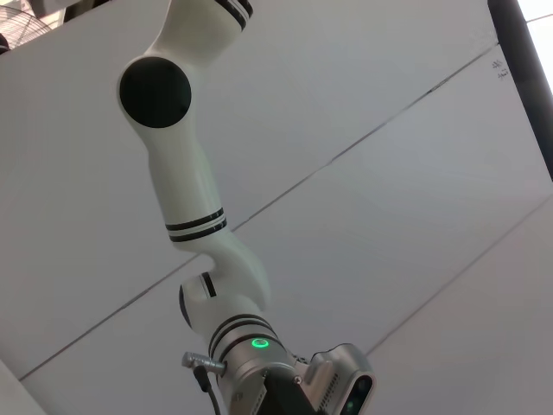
[INFO] the surface at 240,296 z-depth: 543 millimeters
[INFO] the surface at 282,150 camera range: 898 millimeters
[INFO] measured depth of the surface at 235,111: 858 millimeters
[INFO] Euclidean the surface at 442,192–the surface at 418,347: 306 millimeters
[INFO] distance the surface at 240,296 to the surface at 282,150: 406 millimeters
